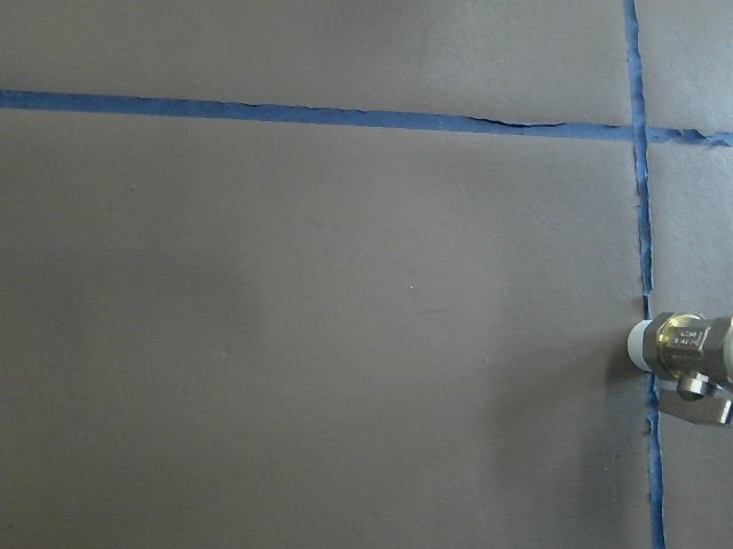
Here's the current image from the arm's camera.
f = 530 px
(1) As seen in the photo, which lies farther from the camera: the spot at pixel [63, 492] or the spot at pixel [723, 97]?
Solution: The spot at pixel [723, 97].
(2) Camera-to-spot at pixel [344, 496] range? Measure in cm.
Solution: 30 cm.
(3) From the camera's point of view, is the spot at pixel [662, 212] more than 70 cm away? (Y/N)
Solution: N.
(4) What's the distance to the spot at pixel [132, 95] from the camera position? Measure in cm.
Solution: 29 cm.
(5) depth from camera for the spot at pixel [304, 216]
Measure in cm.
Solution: 30 cm.
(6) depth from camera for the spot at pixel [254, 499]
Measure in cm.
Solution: 29 cm.
